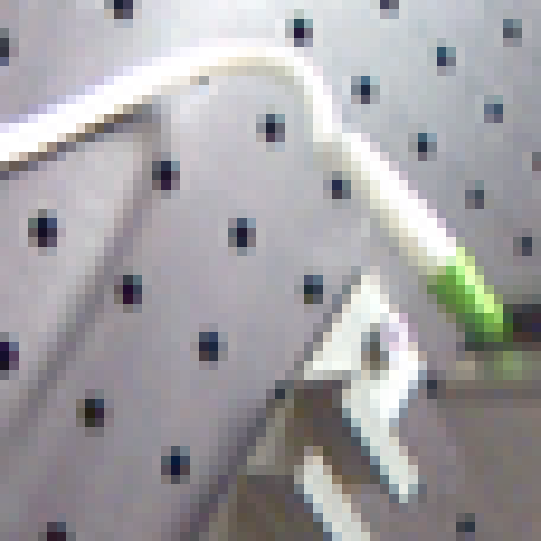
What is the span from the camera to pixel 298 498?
23.6 centimetres

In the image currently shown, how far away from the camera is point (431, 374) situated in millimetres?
294

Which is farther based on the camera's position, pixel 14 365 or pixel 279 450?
pixel 279 450

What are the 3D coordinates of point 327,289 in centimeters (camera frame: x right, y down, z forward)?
(1.6, 0.4, 27.6)

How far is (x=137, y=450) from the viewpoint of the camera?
0.784ft

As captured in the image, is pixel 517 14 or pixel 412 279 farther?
pixel 517 14

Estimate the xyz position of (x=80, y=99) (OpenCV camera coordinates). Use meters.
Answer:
(-0.045, -0.031, 0.235)

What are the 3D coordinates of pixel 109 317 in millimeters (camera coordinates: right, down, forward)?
(-39, 8, 238)

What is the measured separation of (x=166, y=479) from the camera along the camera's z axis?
0.243m

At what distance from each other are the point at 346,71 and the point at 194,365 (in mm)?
81

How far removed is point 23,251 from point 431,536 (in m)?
0.137

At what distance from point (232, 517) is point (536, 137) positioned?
5.97 inches

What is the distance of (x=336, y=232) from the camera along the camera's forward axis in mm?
279

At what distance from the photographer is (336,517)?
0.774 ft

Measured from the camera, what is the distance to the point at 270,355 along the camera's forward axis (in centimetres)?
26.3

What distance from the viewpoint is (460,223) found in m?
0.306

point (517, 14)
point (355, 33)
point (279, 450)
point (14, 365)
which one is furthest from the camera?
point (517, 14)

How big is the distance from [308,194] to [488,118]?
84 millimetres

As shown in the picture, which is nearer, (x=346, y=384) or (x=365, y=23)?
(x=346, y=384)

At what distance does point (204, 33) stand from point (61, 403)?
0.271 ft

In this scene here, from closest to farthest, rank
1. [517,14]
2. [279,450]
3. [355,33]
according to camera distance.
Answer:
1. [279,450]
2. [355,33]
3. [517,14]

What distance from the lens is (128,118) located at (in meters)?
0.245

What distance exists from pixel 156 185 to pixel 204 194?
1.3 cm
